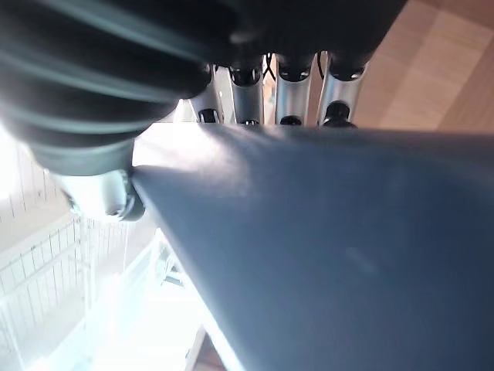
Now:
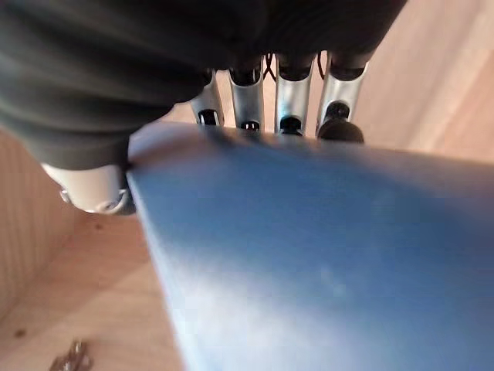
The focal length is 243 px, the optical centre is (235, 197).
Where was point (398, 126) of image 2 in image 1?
hidden
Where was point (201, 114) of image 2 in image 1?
on the gripper
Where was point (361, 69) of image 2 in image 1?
on the gripper
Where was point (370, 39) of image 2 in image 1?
on the gripper
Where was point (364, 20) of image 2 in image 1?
on the gripper
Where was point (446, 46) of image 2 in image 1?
out of view
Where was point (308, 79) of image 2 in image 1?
on the gripper
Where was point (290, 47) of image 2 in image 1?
on the gripper
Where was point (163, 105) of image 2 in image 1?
on the gripper
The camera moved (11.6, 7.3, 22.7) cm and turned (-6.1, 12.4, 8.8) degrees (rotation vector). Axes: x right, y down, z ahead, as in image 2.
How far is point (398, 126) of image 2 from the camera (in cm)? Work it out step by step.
Match in image 1: hidden, so can't triangulate
Depth by eye: about 48.8 cm
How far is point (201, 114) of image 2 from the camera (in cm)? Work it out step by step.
Match in image 1: it moves with the camera, so can't triangulate
Depth by eye: about 13.9 cm
